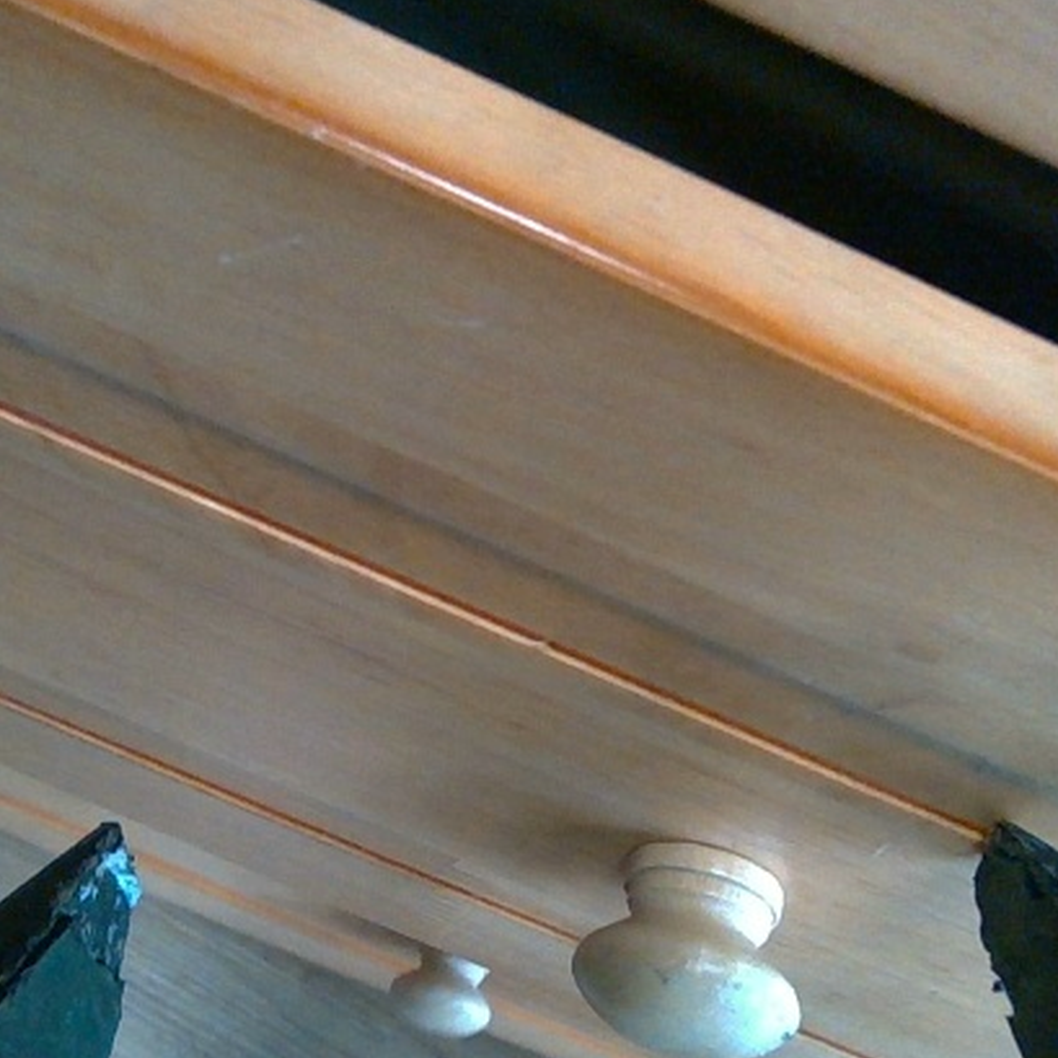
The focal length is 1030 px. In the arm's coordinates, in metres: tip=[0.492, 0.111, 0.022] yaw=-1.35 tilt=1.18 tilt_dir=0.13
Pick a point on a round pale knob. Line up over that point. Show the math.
Round pale knob: pixel (673, 979)
Going straight down, the gripper lands at: (535, 848)
Offset right in the image ≈ 0.016 m
Offset up in the image ≈ -0.010 m
Image right, in the arm's axes = (cos(yaw), sin(yaw)) = (cos(-1.35), sin(-1.35)) = (0.219, -0.976)
Image up, in the arm's axes = (-sin(yaw), cos(yaw)) = (0.976, 0.219)
Move = offset right · image right + offset up · image up = 0.016 · (0.219, -0.976) + (-0.010) · (0.976, 0.219) = (-0.006, -0.018) m
New position = tip + move = (0.492, 0.111) + (-0.006, -0.018) = (0.486, 0.093) m
Length of the move = √((-0.006)² + (-0.018)²) = 0.019 m
Lined up before the move (within 0.02 m)? 0.019 < 0.02, so yes
